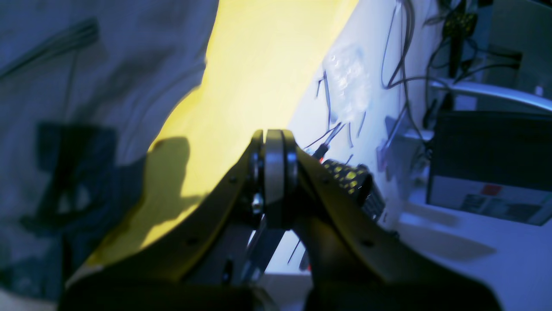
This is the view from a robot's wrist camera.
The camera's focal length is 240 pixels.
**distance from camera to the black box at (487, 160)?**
67.3 centimeters

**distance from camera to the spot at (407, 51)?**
63.6 centimeters

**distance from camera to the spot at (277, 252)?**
47.8 centimeters

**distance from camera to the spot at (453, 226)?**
137.7 centimeters

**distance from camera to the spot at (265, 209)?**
9.8 centimeters

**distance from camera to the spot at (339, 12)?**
37.3 centimeters

